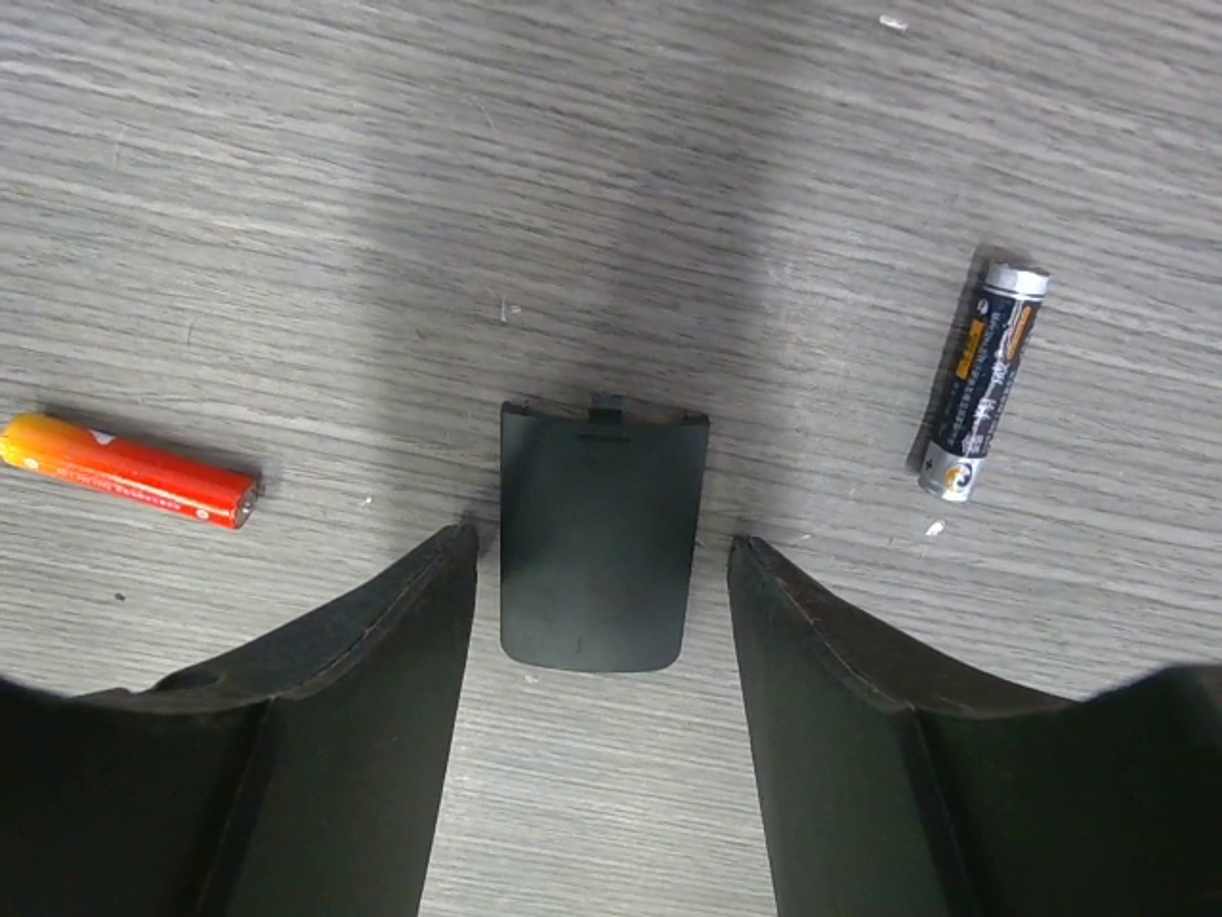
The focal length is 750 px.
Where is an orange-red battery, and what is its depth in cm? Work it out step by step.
Pixel: (73, 453)
Opposite edges: (119, 496), (134, 443)
Span in pixels = √((134 − 119)² + (496 − 443)²) = 55 px
Physical span ≈ 1.0 cm
Depth = focal length × physical span ÷ span in pixels = 750 × 1.0 ÷ 55 = 13.6 cm
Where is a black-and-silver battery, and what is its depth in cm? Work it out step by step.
Pixel: (1007, 300)
Opposite edges: (937, 494), (1020, 266)
Span in pixels = √((1020 − 937)² + (494 − 266)²) = 243 px
Physical span ≈ 4.1 cm
Depth = focal length × physical span ÷ span in pixels = 750 × 4.1 ÷ 243 = 12.7 cm
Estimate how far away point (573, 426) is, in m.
0.134
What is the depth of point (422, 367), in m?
0.136
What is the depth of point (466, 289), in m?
0.130
